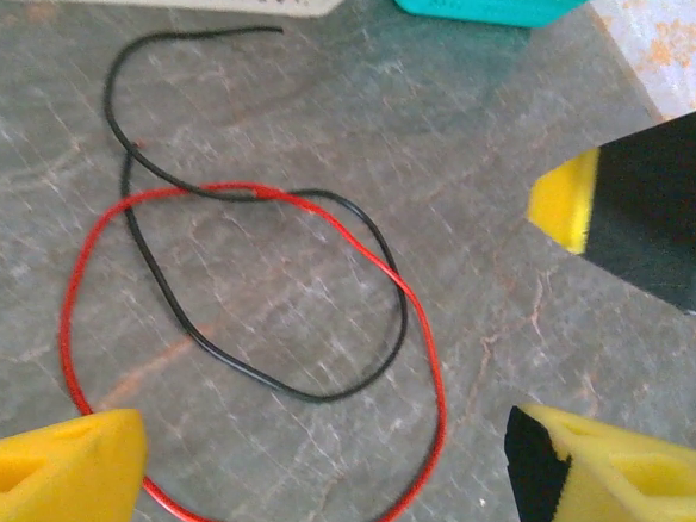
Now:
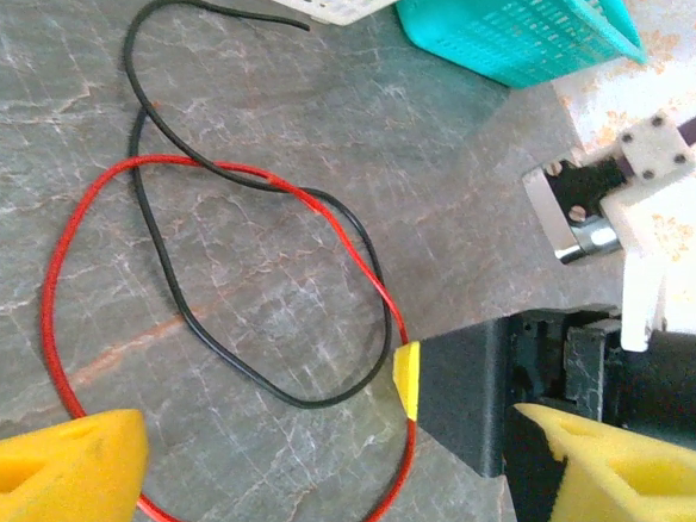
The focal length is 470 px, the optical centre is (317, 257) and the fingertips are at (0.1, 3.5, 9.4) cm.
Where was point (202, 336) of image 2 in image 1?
[210, 350]
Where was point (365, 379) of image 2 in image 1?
[384, 365]
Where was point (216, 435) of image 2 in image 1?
[236, 439]
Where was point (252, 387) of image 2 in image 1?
[266, 391]
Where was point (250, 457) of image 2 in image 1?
[273, 455]
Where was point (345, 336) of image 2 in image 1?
[359, 326]
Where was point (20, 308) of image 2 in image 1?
[44, 353]
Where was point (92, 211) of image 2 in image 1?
[94, 255]
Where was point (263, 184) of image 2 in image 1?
[253, 197]
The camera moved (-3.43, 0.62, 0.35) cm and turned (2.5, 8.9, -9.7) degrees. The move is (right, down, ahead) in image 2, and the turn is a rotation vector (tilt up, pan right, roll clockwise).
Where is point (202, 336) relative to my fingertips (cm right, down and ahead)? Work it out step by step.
In image 1: (210, 350)
Lens distortion: small
Corrected for the turn = (210, 350) rotated by (-2.5, -8.9, 9.7) degrees = (111, 350)
Disparity in x = 111 - 202 = -91 px
Pixels from centre = 111 - 317 = -206 px
Depth = (focal length * move right - pixels from centre * move ahead) / disparity = (470 * (-3.43) - (-206) * 0.35) / (-91) = (-1612.1 - (-72.1)) / (-91) = -1540 / (-91) = 16.9 cm
Right of the camera = (x - centre x) * depth / focal length = (202 - 317) * 16.9 / 470 = -4.1 cm
Down from the camera = (y - centre y) * depth / focal length = (336 - 257) * 16.9 / 470 = 2.8 cm
Offset = (right, down, depth) - fingertips = (-4.1, 2.8, 16.9) - (0.1, 3.5, 9.4) = (-4.2, -0.7, 7.5) cm
Between the fingers? no
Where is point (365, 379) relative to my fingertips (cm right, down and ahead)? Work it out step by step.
In image 1: (384, 365)
Lens distortion: small
Corrected for the turn = (384, 365) rotated by (-2.5, -8.9, 9.7) degrees = (290, 390)
Disparity in x = 290 - 365 = -75 px
Pixels from centre = 290 - 317 = -27 px
Depth = (focal length * move right - pixels from centre * move ahead) / disparity = (470 * (-3.43) - (-27) * 0.35) / (-75) = (-1612.1 - (-9.45)) / (-75) = -1602.65 / (-75) = 21.4 cm
Right of the camera = (x - centre x) * depth / focal length = (365 - 317) * 21.4 / 470 = 2.2 cm
Down from the camera = (y - centre y) * depth / focal length = (379 - 257) * 21.4 / 470 = 5.6 cm
Offset = (right, down, depth) - fingertips = (2.2, 5.6, 21.4) - (0.1, 3.5, 9.4) = (2.1, 2.1, 12.0) cm
Between the fingers? no
